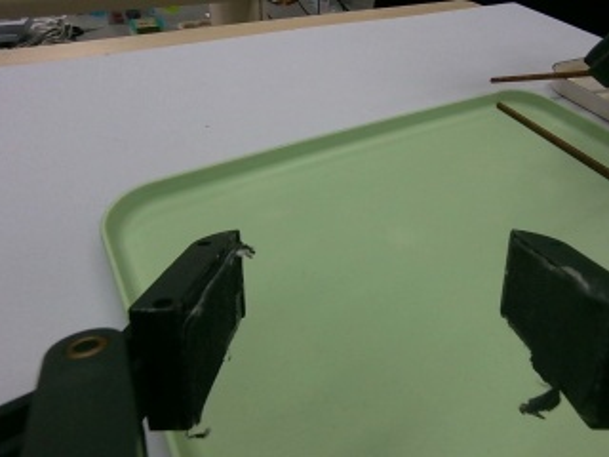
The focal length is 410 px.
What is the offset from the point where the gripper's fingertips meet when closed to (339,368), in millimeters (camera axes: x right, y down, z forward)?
(-4, 55, 72)

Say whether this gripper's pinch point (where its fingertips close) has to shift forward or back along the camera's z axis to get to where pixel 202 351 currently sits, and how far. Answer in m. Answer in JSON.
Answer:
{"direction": "back", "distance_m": 0.036}

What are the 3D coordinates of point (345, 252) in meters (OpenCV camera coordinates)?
(0.024, 0.013, 0.233)

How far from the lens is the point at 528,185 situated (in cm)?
28.2

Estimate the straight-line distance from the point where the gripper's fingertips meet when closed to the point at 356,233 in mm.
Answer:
132

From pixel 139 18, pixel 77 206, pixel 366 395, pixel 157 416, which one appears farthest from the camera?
pixel 139 18

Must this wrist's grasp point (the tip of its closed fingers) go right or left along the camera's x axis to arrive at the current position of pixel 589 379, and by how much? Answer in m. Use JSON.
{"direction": "right", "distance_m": 0.029}

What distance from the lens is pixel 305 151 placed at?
294 millimetres

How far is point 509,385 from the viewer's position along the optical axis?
179 mm

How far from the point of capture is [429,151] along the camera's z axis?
30.8 cm

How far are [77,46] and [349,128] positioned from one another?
1.140 ft

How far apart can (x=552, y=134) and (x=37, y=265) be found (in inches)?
14.67

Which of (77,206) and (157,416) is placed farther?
(77,206)

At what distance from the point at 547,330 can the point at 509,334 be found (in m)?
0.134

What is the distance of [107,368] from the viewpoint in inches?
2.49

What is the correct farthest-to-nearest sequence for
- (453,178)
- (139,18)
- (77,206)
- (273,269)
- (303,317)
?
(139,18)
(453,178)
(77,206)
(273,269)
(303,317)

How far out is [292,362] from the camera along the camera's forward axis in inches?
7.31

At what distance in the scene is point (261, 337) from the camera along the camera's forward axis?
7.65 inches

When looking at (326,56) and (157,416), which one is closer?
(157,416)

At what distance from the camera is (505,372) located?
0.183m

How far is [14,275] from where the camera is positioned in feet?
0.725

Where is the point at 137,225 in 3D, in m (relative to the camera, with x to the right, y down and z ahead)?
(-0.094, -0.002, 0.245)

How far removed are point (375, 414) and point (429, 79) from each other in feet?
1.120

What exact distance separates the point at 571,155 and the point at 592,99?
98 millimetres

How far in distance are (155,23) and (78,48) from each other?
1886 millimetres

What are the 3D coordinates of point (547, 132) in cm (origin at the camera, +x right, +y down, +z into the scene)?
(20.4, -8.1, 32.8)

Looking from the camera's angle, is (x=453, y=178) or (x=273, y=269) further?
(x=453, y=178)
